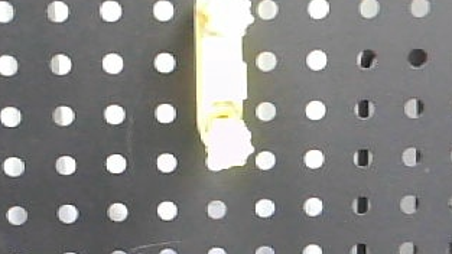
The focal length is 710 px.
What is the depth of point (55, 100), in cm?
21.9
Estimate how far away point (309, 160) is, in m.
0.23
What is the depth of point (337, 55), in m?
0.22
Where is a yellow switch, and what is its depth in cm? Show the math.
Location: (223, 12)
Opposite edges: (197, 77), (246, 77)
Span in pixels = 246 − 197 = 49 px
Physical span ≈ 1.4 cm
Distance = focal length × physical span ÷ span in pixels = 710 × 1.4 ÷ 49 = 20.3 cm
